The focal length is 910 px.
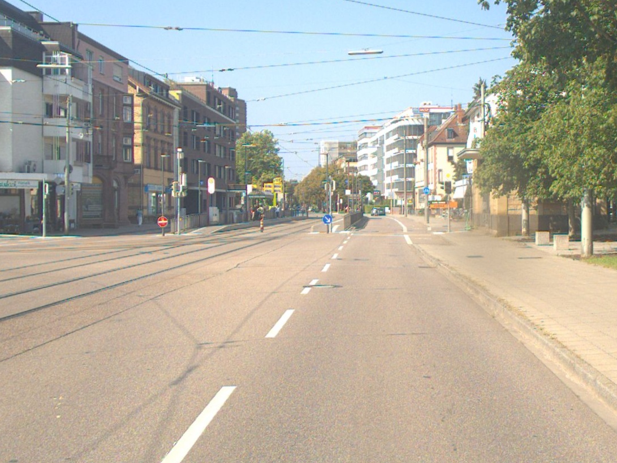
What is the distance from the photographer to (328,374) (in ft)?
28.0

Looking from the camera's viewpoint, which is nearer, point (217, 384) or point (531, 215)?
point (217, 384)

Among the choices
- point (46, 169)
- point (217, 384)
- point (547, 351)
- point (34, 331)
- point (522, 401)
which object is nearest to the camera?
point (522, 401)

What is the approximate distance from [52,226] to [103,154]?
10705mm

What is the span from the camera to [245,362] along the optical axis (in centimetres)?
916

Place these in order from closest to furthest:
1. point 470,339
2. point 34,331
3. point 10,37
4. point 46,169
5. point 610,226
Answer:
point 470,339 → point 34,331 → point 610,226 → point 10,37 → point 46,169

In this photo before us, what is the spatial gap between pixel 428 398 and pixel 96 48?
7232 centimetres

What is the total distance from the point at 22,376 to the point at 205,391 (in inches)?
89.5

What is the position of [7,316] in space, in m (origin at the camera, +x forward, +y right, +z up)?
(14.65, -4.66, -1.24)

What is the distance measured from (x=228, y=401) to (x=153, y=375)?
4.65 feet

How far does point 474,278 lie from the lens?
18648 mm

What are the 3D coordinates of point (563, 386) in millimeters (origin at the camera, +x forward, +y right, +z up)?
(7976, 2253, -1305)

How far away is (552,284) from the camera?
16297 mm

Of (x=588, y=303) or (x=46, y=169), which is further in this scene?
(x=46, y=169)

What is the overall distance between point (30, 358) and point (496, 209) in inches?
1470

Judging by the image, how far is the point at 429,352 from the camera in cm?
975

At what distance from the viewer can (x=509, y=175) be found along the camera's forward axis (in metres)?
38.3

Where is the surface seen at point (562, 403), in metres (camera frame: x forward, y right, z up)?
(7.20, 2.03, -1.31)

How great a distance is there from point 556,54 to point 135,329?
9579 mm

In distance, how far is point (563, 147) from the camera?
26.0m

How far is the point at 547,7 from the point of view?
46.9 feet

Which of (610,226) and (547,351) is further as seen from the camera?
(610,226)

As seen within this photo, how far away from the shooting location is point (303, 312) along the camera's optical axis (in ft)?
43.8
